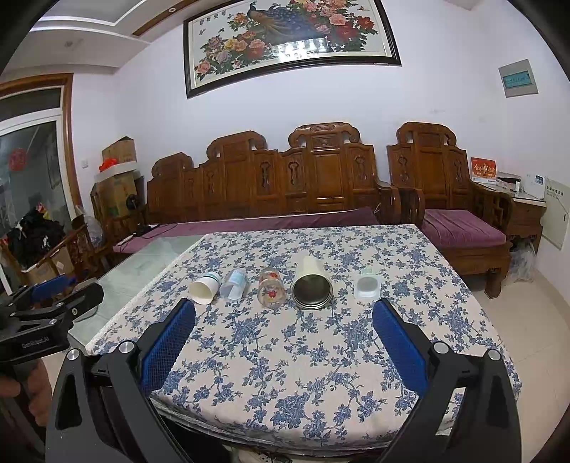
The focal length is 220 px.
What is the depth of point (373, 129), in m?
1.369
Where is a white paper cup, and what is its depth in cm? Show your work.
Position in the image: (202, 290)
Edge pixels: (195, 280), (216, 294)
Size in the image = √((216 − 195)² + (294 − 280)²) = 25 px
Real size ≈ 6.4 cm
Depth = focal length × real size ÷ size in the image = 220 × 6.4 ÷ 25 = 56.3 cm
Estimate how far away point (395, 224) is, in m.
0.870
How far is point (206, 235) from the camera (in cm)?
104.2
